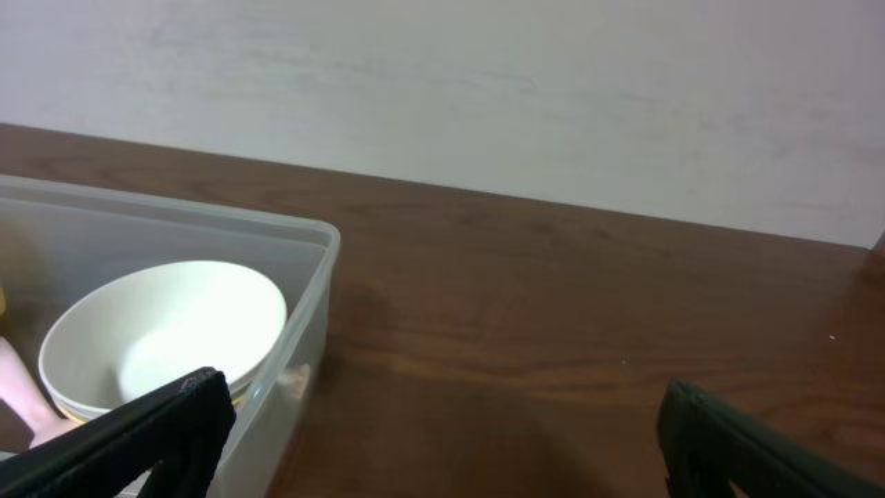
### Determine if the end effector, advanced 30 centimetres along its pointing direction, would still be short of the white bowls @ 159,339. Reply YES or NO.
NO

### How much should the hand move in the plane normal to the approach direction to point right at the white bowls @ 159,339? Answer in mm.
Move the gripper 168 millimetres left and 90 millimetres down.

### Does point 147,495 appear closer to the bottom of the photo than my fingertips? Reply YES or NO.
YES.

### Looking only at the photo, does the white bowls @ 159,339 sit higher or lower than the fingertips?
The white bowls @ 159,339 is higher in the photo.

